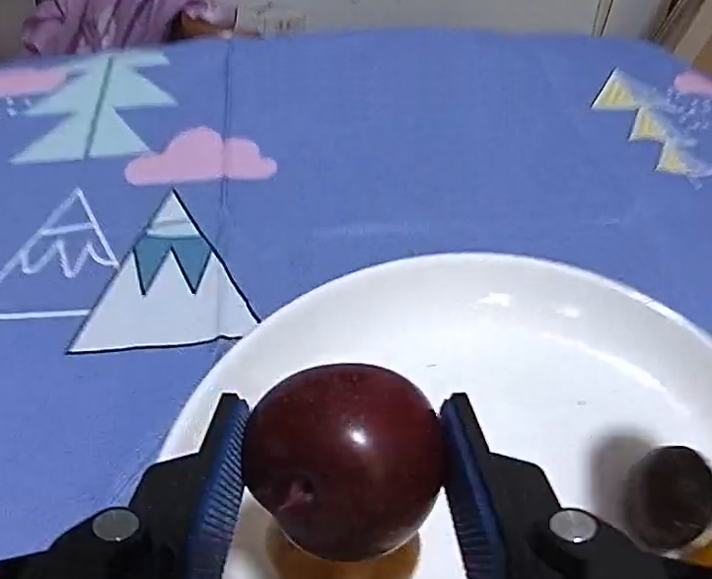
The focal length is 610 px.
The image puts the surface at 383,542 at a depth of 11.0 centimetres.
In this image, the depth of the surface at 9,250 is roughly 28.0 centimetres.
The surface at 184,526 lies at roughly 8.1 centimetres from the camera.
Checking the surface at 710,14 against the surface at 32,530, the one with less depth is the surface at 32,530.
